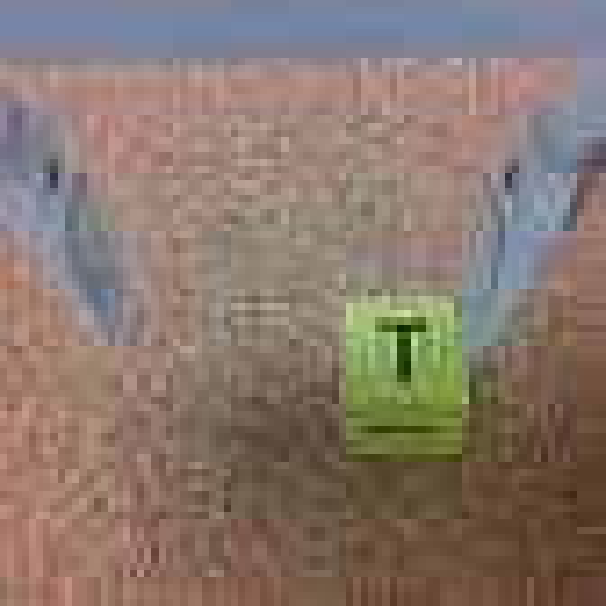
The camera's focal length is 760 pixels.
What's the distance to the spot at pixel (126, 371) from the camera position? Report lengths in millimetres. Answer in a sentence.
Answer:
The distance between the lens and the spot at pixel (126, 371) is 249mm.
How far off is the spot at pixel (97, 551) from the spot at pixel (3, 400)? Report lengths in millimetres. Reply in plain English.
Answer:
Straight-line distance, the spot at pixel (3, 400) to the spot at pixel (97, 551): 62mm.
Is it the spot at pixel (133, 241) or the spot at pixel (407, 580) that's closer to the camera? Answer in a sentence.
Answer:
Of the spot at pixel (133, 241) and the spot at pixel (407, 580), the lower depth value goes to the spot at pixel (407, 580).
What depth would a depth sensor at the camera report for the spot at pixel (580, 523)? Report lengths in millimetres. Answer in a sentence.
Answer:
The camera sees the spot at pixel (580, 523) at a depth of 213mm.
